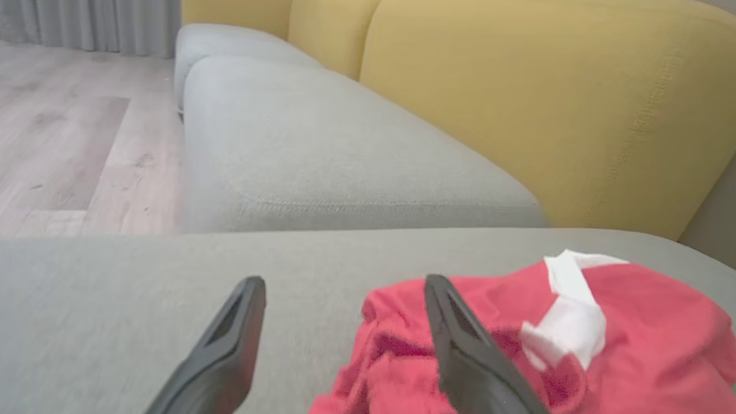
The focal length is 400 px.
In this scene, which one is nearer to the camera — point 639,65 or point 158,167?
point 639,65

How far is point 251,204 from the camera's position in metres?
0.509

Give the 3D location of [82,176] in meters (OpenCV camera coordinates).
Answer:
(-0.854, -0.094, 1.164)

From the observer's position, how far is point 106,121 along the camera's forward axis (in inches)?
64.28

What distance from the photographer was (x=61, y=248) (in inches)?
11.18

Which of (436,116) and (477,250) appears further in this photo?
(436,116)

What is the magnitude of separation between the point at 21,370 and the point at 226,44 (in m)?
1.616

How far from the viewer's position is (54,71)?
87.26 inches

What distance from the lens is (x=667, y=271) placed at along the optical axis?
0.445 metres

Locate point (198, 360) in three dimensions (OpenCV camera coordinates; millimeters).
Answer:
(-32, 29, 72)

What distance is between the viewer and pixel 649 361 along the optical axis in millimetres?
203

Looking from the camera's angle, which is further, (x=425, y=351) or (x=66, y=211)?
(x=66, y=211)

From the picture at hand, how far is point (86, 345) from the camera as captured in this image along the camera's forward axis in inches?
7.68

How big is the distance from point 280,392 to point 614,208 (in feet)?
2.311

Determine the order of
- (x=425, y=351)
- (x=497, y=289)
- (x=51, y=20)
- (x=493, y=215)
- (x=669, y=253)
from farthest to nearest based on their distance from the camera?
(x=51, y=20), (x=493, y=215), (x=669, y=253), (x=497, y=289), (x=425, y=351)

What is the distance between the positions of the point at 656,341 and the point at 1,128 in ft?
6.229

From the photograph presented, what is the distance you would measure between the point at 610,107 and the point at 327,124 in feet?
1.523

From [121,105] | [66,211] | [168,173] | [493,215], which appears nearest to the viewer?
[493,215]

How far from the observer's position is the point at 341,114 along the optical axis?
83.9 centimetres

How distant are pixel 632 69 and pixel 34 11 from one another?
3623 mm

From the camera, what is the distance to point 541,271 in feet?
0.806

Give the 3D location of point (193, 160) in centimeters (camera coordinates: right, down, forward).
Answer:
(-32.0, -8.6, 73.8)

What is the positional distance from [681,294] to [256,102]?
0.759 meters
